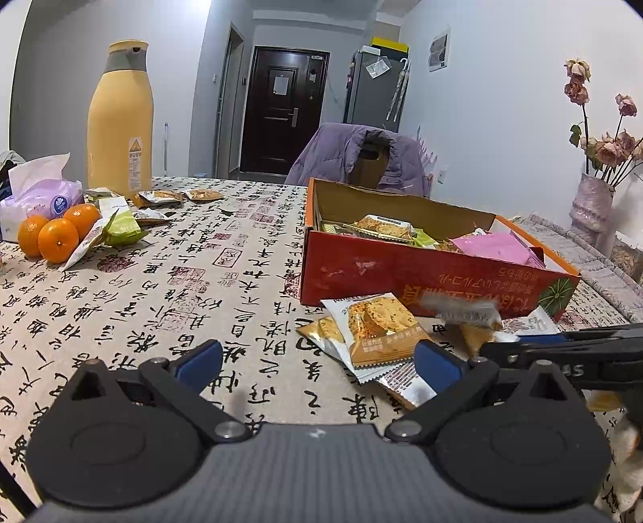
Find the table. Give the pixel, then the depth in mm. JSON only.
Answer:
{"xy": [161, 282], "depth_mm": 258}

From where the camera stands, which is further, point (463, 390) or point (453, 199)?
point (453, 199)

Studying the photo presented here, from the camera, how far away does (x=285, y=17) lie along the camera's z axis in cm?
327.7

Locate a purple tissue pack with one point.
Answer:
(40, 197)

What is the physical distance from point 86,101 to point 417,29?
11.314 ft

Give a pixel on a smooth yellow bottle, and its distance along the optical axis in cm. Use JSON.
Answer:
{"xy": [121, 117], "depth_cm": 39.2}

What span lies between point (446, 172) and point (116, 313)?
6.657ft

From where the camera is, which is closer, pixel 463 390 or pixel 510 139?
pixel 463 390

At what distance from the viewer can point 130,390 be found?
3.07 inches

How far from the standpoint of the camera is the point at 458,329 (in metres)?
0.258

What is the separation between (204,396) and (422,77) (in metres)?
2.887

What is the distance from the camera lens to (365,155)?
1.213 m

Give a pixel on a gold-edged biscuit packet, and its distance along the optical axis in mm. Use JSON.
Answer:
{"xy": [374, 330], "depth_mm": 192}

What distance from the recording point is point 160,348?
7.34 inches

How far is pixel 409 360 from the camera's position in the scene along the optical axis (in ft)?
0.616

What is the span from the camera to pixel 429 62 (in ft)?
6.597

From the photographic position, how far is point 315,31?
358.2 centimetres

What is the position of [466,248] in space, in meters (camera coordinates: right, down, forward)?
(0.155, -0.021, 0.289)

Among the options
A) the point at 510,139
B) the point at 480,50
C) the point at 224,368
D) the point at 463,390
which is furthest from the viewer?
the point at 480,50

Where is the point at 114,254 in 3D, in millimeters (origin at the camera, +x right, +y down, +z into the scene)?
(-236, -15, 289)

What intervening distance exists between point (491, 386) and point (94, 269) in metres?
0.342
